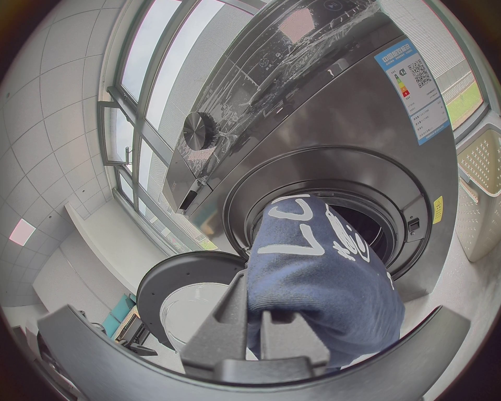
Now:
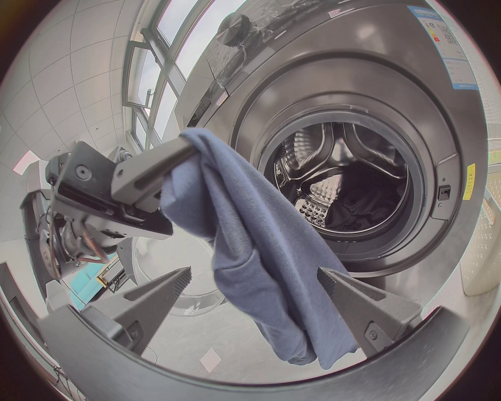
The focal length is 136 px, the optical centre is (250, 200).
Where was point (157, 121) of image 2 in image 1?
[140, 175]
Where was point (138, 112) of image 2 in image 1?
[121, 170]
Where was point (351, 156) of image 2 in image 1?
hidden
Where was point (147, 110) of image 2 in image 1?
[129, 166]
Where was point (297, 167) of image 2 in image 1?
hidden
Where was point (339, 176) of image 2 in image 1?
hidden
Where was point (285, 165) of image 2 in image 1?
hidden
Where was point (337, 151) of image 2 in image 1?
hidden
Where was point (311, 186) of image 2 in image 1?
hidden
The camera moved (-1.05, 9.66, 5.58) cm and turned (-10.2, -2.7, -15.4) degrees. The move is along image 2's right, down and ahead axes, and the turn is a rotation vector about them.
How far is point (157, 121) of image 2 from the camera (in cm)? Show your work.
Same point in image 1: (140, 175)
Lens distortion: too large to triangulate
Estimated depth ≈ 182.6 cm
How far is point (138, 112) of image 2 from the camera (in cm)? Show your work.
Same point in image 1: (121, 170)
Lens distortion: too large to triangulate
Estimated depth ≈ 187.5 cm
